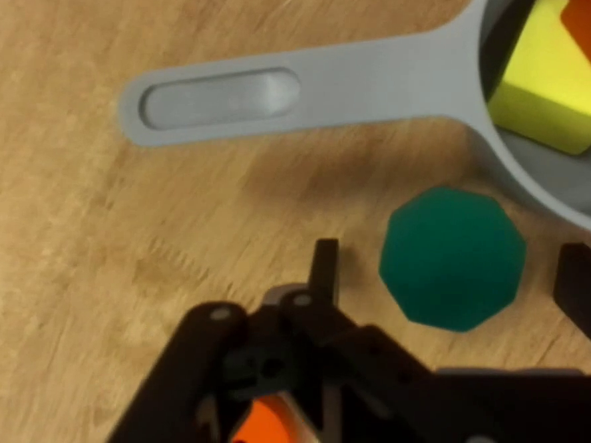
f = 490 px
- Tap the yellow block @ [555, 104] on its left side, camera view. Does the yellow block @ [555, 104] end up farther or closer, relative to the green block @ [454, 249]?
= farther
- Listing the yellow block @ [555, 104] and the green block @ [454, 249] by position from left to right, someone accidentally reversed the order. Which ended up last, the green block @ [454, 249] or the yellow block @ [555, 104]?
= the green block
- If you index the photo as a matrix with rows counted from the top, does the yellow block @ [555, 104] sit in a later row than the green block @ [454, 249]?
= no
